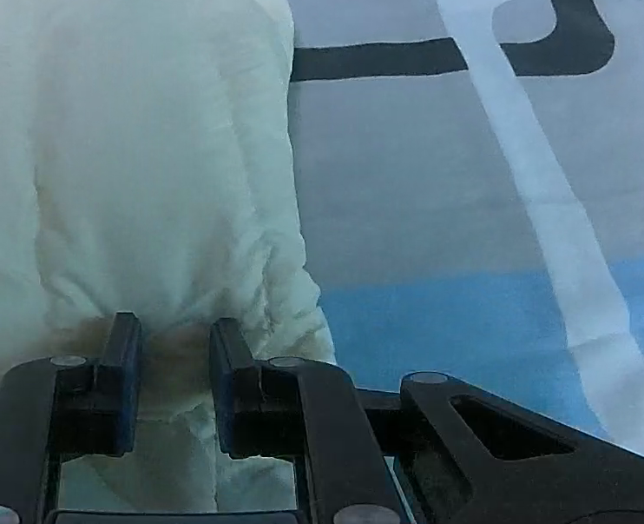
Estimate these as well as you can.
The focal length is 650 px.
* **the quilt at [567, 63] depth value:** 26.4 centimetres.
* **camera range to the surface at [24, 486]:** 6.2 centimetres.
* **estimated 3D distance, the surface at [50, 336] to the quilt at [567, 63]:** 23.8 centimetres.
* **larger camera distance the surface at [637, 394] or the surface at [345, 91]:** The surface at [345, 91].
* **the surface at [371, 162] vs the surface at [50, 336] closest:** The surface at [50, 336].
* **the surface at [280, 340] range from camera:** 13.9 centimetres.
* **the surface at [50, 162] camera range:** 15.5 centimetres.
